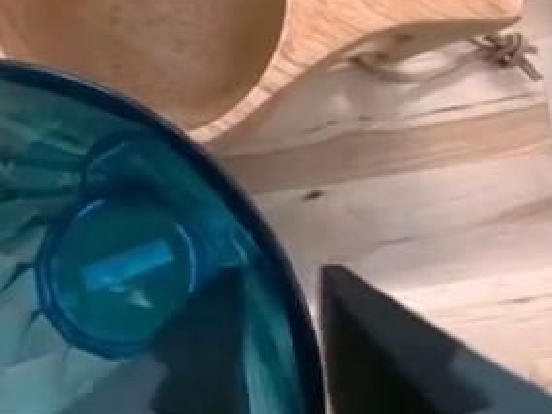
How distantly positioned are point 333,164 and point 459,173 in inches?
1.98

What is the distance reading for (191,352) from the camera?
0.236 feet

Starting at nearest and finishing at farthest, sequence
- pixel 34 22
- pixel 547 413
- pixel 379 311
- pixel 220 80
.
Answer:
pixel 547 413 → pixel 379 311 → pixel 34 22 → pixel 220 80

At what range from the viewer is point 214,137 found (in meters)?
0.172

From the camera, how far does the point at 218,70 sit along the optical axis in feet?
0.780

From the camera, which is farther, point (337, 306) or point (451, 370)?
point (337, 306)

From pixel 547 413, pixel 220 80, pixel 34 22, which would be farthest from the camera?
pixel 220 80

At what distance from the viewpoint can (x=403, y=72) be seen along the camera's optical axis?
0.824ft

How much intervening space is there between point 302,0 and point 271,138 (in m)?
0.075

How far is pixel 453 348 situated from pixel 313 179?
0.173m

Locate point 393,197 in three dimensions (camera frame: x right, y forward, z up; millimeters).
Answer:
(45, 251, 4)

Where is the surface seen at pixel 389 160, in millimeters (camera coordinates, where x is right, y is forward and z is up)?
(44, 251, 18)

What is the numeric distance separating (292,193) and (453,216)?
0.064 meters

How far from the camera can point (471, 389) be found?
67mm

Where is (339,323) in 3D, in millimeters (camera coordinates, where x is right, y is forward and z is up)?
(9, 91, -16)

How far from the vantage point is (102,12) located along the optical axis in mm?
232

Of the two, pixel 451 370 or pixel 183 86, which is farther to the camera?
pixel 183 86

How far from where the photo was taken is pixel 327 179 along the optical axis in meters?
0.248

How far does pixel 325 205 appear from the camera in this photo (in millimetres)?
248

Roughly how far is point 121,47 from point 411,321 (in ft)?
0.610

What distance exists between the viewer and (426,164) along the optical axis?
253 millimetres

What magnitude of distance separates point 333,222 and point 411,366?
0.582 feet

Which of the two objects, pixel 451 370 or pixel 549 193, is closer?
pixel 451 370
